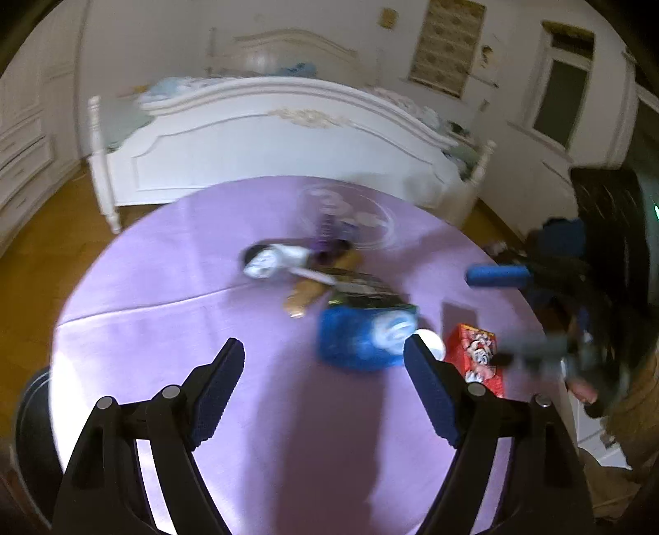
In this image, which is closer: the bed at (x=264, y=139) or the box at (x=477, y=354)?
the box

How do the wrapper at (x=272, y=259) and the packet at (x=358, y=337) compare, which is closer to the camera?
the packet

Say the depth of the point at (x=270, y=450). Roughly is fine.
about 5 inches

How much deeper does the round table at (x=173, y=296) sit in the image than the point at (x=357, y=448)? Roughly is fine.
about 2 inches

